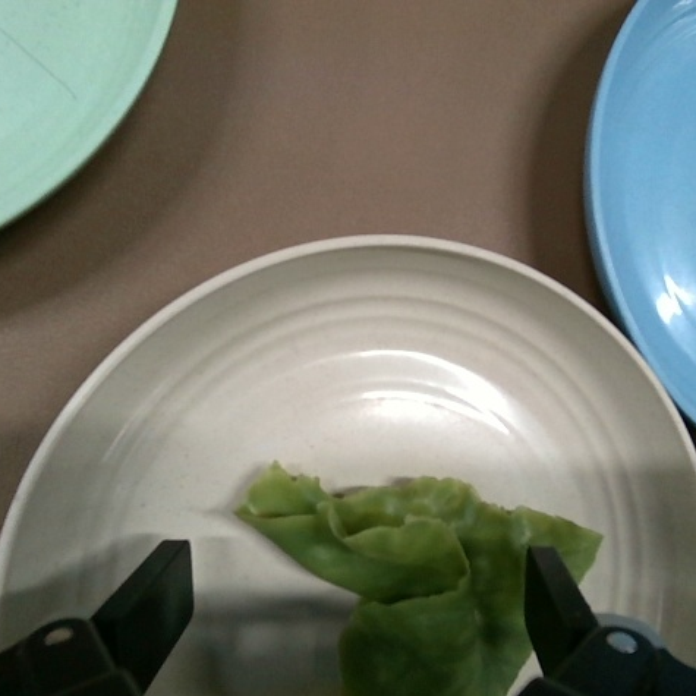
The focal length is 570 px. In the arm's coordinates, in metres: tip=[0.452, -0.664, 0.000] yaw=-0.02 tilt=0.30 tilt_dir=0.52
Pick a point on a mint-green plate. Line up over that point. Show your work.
Mint-green plate: pixel (31, 81)
Going straight down, the gripper lands at: (360, 572)
Error right in the image ≈ -0.089 m
Error up in the image ≈ 0.136 m
Image right, in the arm's axes = (cos(yaw), sin(yaw)) = (cos(-0.02), sin(-0.02)) = (1.000, -0.020)
Image up, in the arm's axes = (-sin(yaw), cos(yaw)) = (0.020, 1.000)
Move = error right · image right + error up · image up = -0.089 · (1.000, -0.020) + 0.136 · (0.020, 1.000) = (-0.086, 0.138) m
Target = tip + move = (0.452, -0.664) + (-0.086, 0.138) = (0.366, -0.526) m
Distance to move = √((-0.086)² + 0.138²) = 0.163 m
Lined up before the move (within 0.02 m)? 0.163 ≥ 0.02, so no
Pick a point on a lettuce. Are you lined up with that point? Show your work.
Lettuce: pixel (431, 556)
Going straight down, the gripper lands at: (360, 572)
Error right in the image ≈ 0.012 m
Error up in the image ≈ 0.012 m
Image right, in the arm's axes = (cos(yaw), sin(yaw)) = (cos(-0.02), sin(-0.02)) = (1.000, -0.020)
Image up, in the arm's axes = (-sin(yaw), cos(yaw)) = (0.020, 1.000)
Move = error right · image right + error up · image up = 0.012 · (1.000, -0.020) + 0.012 · (0.020, 1.000) = (0.012, 0.012) m
Target = tip + move = (0.452, -0.664) + (0.012, 0.012) = (0.464, -0.652) m
Distance to move = √(0.012² + 0.012²) = 0.017 m
Lined up (within 0.02 m)? 0.017 < 0.02, so yes
